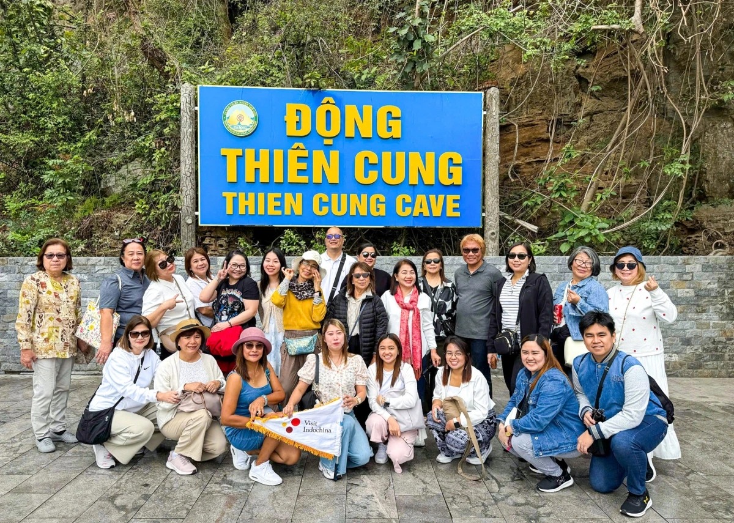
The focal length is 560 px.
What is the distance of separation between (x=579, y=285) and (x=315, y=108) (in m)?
4.41

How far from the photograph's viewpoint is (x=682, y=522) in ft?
10.7

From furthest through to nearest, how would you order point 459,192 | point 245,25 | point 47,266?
point 245,25 > point 459,192 > point 47,266

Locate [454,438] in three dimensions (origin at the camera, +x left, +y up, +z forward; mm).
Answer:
(-632, -1272, 4051)

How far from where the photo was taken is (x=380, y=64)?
8.56 m

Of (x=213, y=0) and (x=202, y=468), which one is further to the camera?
(x=213, y=0)

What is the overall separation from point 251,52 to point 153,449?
6.63 meters

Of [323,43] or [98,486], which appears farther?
[323,43]

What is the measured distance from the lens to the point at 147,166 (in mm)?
8422

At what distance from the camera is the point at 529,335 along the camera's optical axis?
3.90 meters

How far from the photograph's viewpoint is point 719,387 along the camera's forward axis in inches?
265

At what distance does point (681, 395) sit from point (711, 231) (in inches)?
138

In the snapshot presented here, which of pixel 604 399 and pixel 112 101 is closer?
pixel 604 399

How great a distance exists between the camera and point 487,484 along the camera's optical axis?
3811mm

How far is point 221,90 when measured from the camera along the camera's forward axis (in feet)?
24.0

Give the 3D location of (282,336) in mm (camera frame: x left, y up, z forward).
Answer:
(709, -629, 4746)

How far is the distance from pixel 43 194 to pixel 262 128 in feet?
13.7

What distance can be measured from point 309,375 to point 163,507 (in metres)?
1.27

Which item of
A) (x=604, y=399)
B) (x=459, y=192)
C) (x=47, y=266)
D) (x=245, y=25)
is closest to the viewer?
(x=604, y=399)

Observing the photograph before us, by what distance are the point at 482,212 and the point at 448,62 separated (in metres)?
2.45

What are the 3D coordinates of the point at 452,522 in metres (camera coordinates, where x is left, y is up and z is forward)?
(-0.49, -1.50, 3.24)

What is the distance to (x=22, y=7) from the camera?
8758 mm

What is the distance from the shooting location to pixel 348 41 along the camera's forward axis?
882 centimetres
